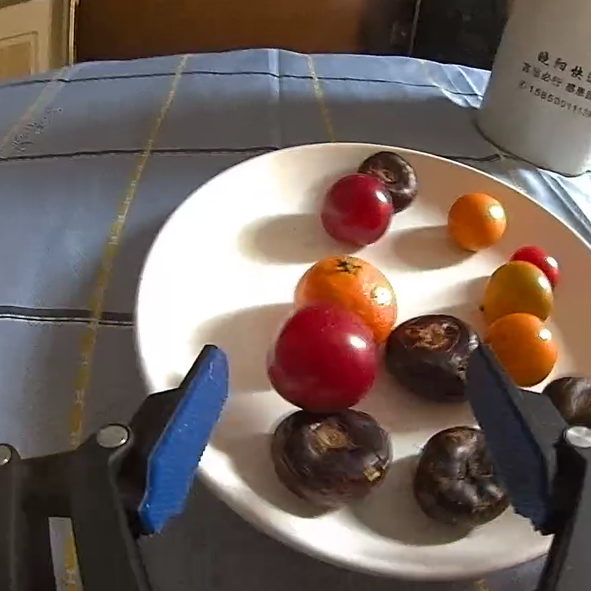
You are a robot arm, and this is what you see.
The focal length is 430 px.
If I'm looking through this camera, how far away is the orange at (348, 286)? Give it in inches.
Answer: 6.8 inches.
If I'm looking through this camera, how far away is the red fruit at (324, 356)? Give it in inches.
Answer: 5.3 inches.
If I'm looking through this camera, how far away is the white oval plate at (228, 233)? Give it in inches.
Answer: 8.9 inches.
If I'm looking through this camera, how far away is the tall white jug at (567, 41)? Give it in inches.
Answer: 12.4 inches.
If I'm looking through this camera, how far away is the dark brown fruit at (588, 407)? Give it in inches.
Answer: 6.1 inches.
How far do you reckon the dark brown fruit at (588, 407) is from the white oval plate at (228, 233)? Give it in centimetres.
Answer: 20.0 centimetres.
